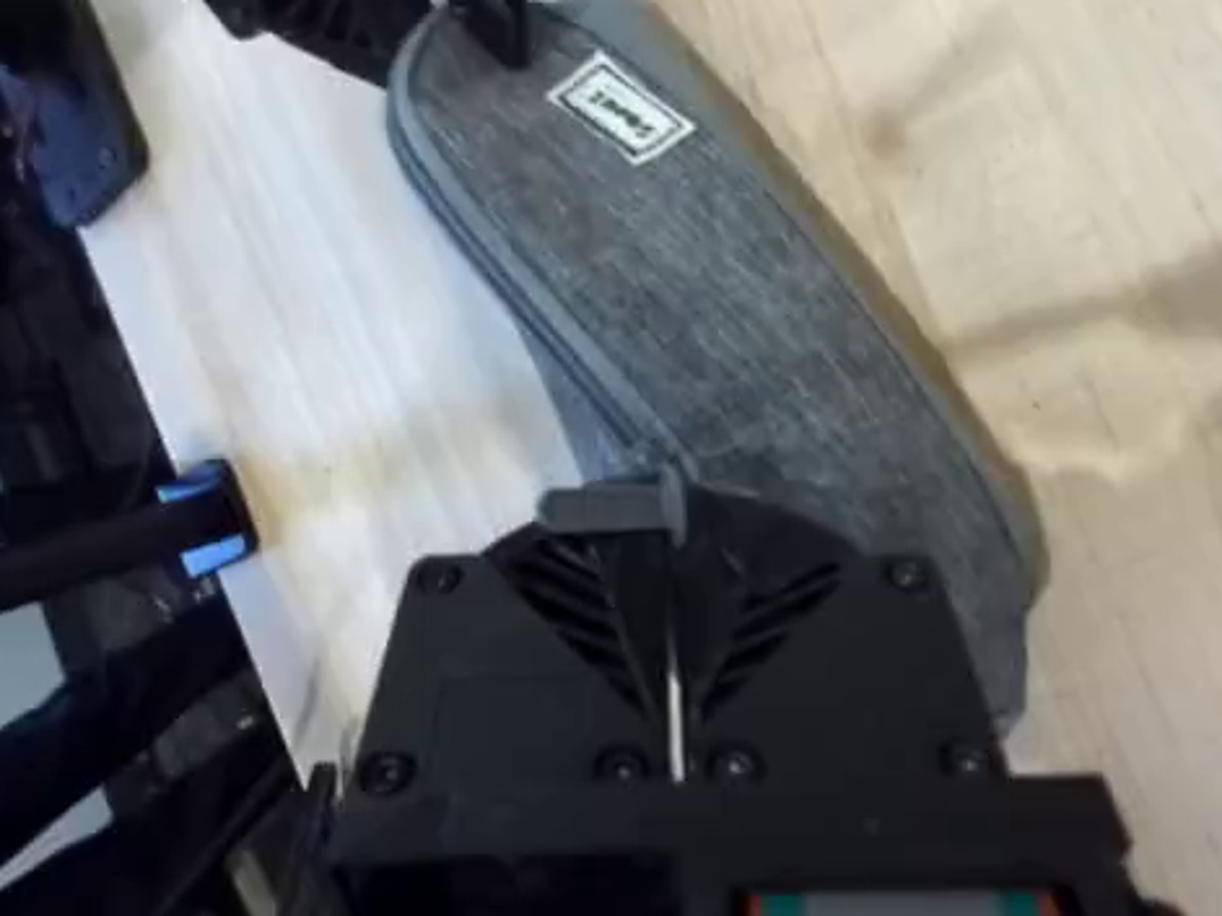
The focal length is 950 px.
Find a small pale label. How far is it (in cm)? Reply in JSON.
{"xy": [600, 94], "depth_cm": 24.1}
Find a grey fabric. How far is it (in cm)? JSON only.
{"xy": [735, 367], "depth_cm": 21.6}
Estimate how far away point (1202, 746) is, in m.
0.25
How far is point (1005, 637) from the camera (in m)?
0.23
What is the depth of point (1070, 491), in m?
0.26
